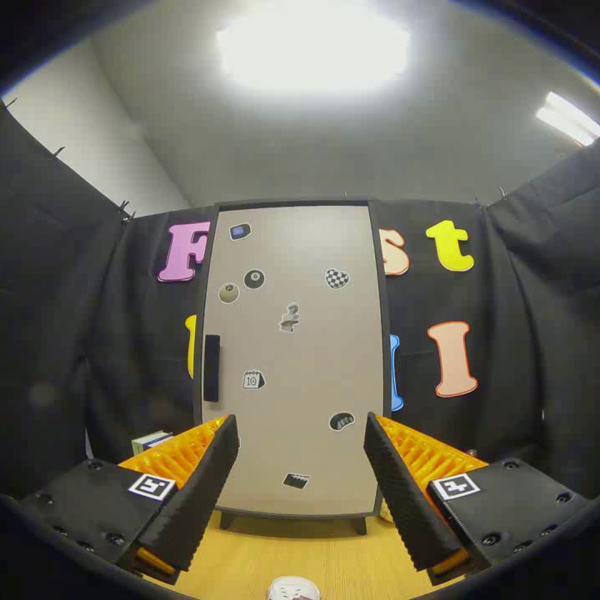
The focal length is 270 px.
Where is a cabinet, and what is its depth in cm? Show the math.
Location: (295, 359)
Opposite edges: (202, 358), (384, 362)
Size in the image = sqrt((384 - 202)^2 + (362 - 358)^2) = 182 px
True size ≈ 34.4 cm
Depth = focal length * true size / size in the image = 270 * 34.4 / 182 = 51.0 cm
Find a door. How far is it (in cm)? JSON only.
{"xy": [301, 450], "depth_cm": 44.9}
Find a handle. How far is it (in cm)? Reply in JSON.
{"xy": [212, 367], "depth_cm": 48.5}
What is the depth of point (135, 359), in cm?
92.3
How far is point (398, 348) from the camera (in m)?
0.931
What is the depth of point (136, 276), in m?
1.091
